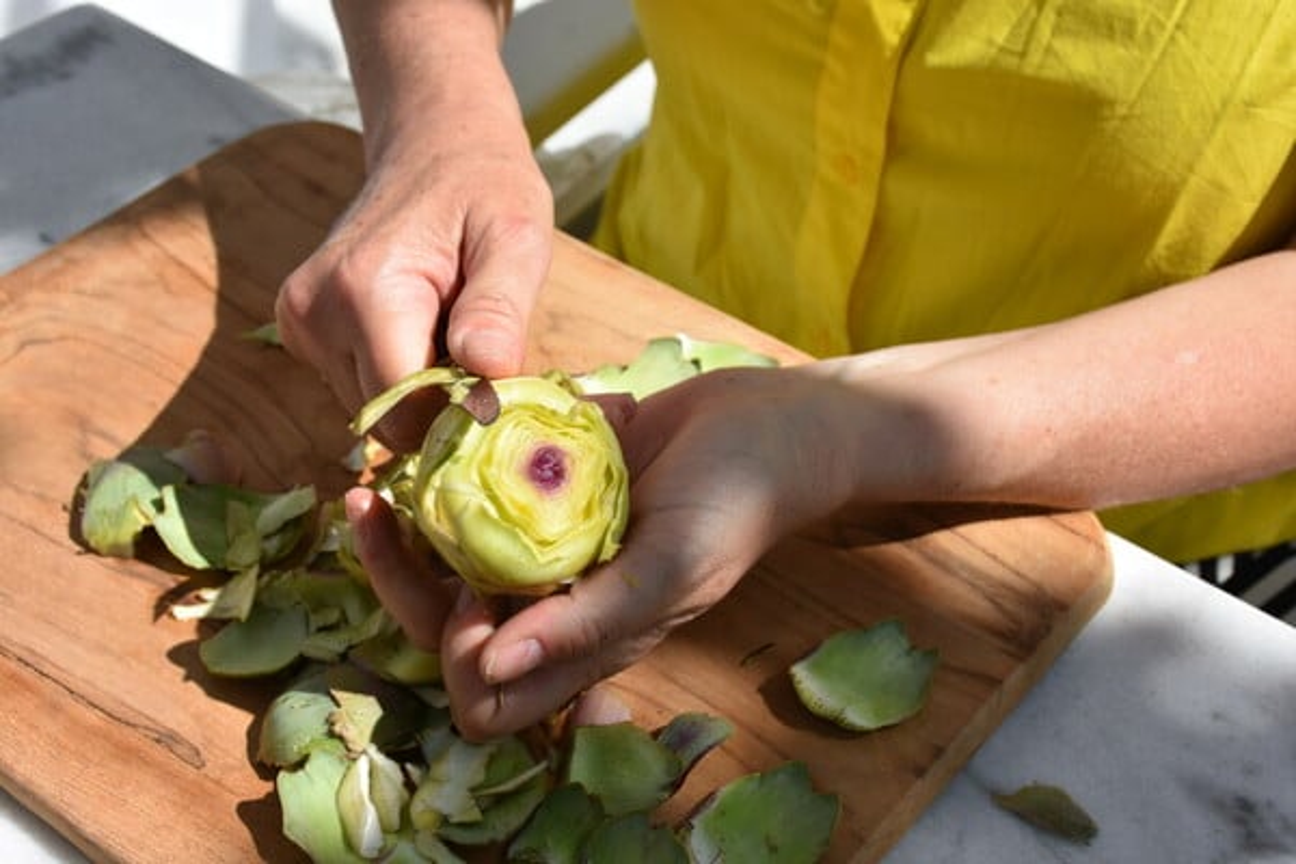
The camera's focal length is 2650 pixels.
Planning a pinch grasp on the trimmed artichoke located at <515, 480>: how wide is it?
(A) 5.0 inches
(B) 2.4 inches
B
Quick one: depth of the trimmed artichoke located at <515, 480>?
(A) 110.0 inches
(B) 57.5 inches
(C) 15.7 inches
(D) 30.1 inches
D
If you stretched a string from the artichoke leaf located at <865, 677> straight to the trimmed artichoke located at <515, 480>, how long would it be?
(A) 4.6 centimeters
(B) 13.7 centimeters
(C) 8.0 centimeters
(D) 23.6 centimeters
B
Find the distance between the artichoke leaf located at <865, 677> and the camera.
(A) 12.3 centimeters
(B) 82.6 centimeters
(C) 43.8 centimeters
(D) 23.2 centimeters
B
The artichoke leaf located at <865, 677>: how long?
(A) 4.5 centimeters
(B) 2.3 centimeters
A
